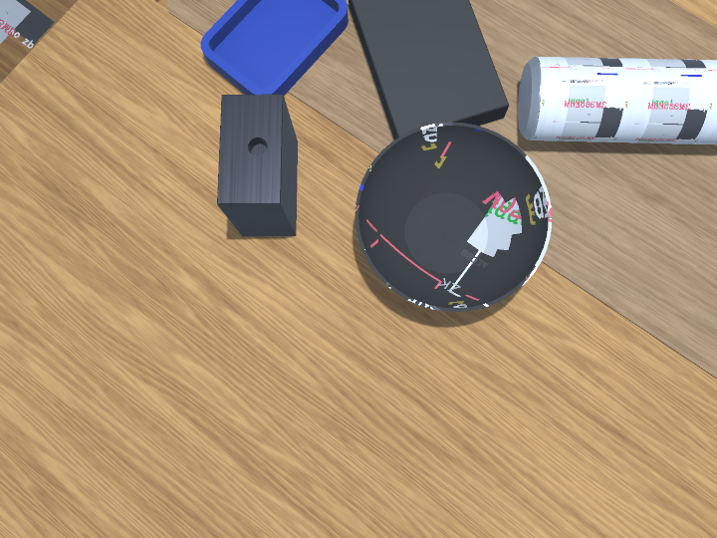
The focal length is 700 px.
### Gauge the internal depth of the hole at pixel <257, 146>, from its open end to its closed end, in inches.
0.4in

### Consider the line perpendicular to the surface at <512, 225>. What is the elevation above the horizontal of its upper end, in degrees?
42 deg

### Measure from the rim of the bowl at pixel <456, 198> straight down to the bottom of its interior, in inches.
1.7in

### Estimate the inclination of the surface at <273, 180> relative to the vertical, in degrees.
90 deg

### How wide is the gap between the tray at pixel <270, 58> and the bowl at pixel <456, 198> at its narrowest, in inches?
3.7in

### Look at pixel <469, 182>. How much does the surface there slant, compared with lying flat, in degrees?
44 deg

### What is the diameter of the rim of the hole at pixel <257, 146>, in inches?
0.4in

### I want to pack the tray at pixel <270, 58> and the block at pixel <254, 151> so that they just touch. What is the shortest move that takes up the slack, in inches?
1.0in

